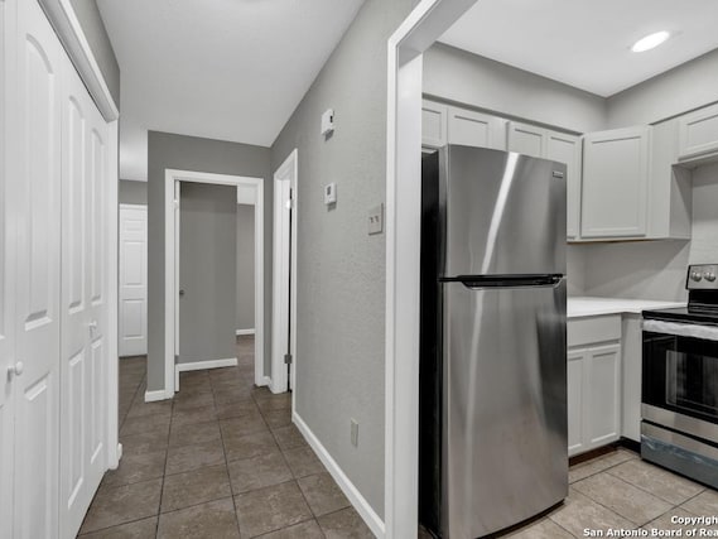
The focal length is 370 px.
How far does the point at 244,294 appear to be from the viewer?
21.2 feet

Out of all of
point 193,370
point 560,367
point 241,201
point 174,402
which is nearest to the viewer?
point 560,367

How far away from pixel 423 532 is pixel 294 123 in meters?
2.75

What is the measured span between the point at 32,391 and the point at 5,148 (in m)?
0.74

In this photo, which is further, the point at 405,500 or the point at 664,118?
the point at 664,118

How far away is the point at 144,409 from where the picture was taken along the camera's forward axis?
3.06m

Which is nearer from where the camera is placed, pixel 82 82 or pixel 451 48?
pixel 82 82

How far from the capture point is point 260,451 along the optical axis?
238 cm

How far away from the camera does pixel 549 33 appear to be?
2.19 meters

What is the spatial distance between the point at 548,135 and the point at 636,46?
67 cm

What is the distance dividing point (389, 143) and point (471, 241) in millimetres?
518

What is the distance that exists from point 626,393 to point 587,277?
1.16m

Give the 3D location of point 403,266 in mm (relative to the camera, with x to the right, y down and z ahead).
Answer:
(173, -10, 1461)

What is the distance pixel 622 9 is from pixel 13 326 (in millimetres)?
3007

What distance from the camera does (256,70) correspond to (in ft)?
7.74

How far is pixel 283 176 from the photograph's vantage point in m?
3.32

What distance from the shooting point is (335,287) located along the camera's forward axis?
213cm

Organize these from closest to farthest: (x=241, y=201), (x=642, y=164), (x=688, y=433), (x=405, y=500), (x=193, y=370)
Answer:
(x=405, y=500) → (x=688, y=433) → (x=642, y=164) → (x=193, y=370) → (x=241, y=201)

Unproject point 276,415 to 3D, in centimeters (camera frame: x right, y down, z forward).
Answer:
(-66, 118, 296)

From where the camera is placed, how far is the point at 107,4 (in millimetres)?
1753

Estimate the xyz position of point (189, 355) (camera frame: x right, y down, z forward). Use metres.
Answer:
(-1.97, 1.00, 4.26)

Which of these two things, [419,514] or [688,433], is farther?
[688,433]

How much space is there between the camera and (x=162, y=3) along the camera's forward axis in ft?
5.80
